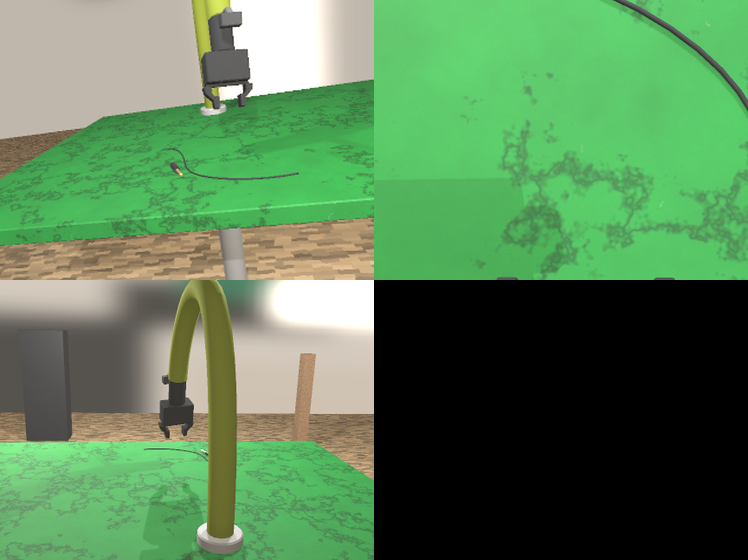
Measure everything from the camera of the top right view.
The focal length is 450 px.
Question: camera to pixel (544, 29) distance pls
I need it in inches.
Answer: Depth: 10.1 inches.

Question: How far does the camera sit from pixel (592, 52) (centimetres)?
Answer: It's about 25.6 centimetres away.

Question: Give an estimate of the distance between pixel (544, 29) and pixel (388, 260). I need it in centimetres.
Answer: 15.3 centimetres or so.

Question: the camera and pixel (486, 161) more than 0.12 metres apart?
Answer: Yep.

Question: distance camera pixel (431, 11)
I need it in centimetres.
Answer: Depth: 25.8 centimetres.

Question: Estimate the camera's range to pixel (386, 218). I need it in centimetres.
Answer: 24.1 centimetres from the camera.

